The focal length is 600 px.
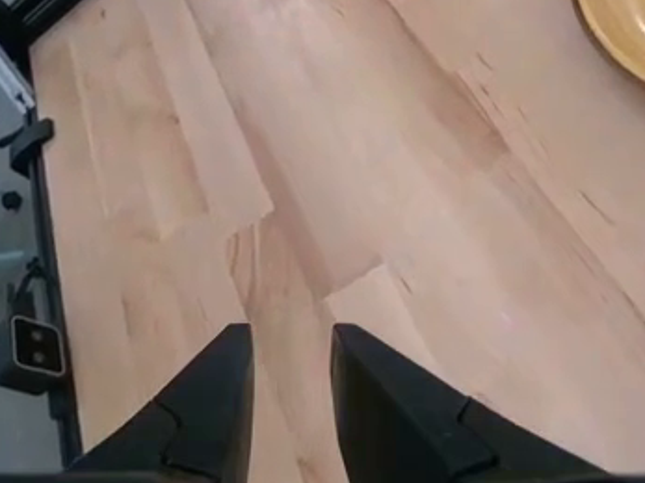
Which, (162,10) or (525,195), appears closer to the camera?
(525,195)

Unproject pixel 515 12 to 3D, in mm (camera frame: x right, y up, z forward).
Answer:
(119, 144, 398)

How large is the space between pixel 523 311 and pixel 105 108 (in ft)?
1.39

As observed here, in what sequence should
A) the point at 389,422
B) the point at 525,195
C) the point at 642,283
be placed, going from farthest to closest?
the point at 525,195, the point at 642,283, the point at 389,422

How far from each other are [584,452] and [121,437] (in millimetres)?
271

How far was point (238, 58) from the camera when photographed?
1.637ft

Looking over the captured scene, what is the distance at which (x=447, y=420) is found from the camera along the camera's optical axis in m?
0.07

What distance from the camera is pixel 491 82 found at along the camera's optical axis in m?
0.39

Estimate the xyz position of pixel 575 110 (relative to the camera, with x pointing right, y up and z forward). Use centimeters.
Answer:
(13.8, 7.2, 35.4)

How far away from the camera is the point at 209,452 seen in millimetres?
62

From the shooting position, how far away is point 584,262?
319 millimetres

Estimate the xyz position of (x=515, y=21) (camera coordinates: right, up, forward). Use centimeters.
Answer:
(11.9, 13.7, 39.5)

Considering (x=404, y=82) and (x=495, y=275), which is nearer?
(x=495, y=275)

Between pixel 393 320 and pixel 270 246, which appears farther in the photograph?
pixel 270 246

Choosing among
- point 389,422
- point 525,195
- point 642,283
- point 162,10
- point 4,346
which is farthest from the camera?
point 162,10

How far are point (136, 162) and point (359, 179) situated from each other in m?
0.21

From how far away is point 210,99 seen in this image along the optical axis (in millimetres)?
494

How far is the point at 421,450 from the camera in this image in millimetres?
72

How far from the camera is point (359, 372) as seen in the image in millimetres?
92

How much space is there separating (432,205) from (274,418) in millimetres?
156

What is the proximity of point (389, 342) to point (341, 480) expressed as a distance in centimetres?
7.8

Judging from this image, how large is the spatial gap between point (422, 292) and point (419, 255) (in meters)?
0.02

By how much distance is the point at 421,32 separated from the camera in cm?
42.5
